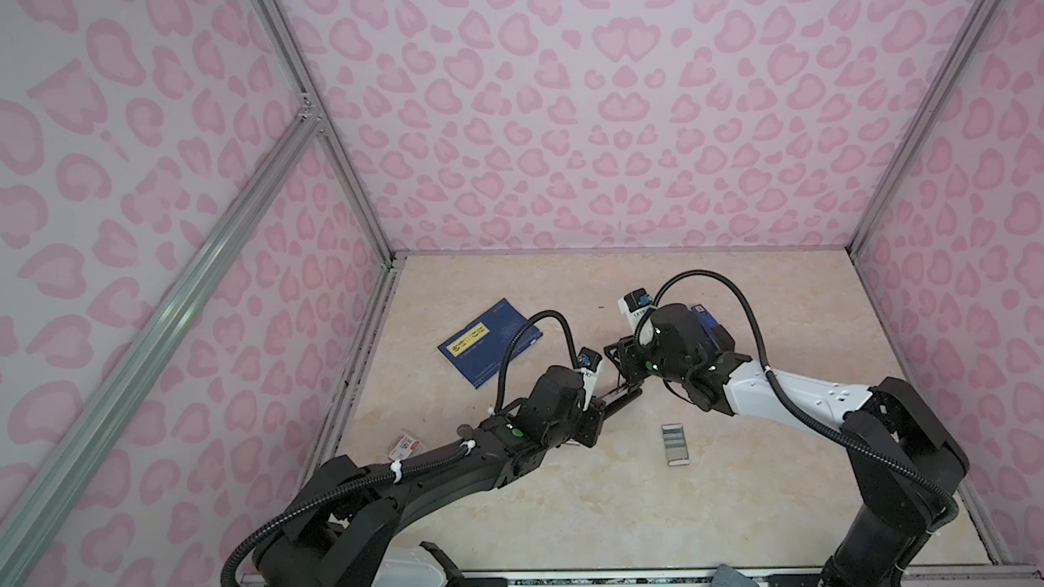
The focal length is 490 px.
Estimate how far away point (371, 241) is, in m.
1.190
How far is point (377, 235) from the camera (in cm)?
118.7
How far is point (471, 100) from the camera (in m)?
0.960
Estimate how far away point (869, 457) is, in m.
0.446
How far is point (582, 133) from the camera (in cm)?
102.5
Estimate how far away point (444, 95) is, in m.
0.950
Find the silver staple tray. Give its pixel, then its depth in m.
(674, 440), 0.915 m
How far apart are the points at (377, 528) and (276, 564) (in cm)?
10.3
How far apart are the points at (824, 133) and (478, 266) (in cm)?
83.2
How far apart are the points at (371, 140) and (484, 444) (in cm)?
73.8
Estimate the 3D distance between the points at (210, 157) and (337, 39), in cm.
30.8
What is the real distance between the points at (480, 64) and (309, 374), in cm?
67.7
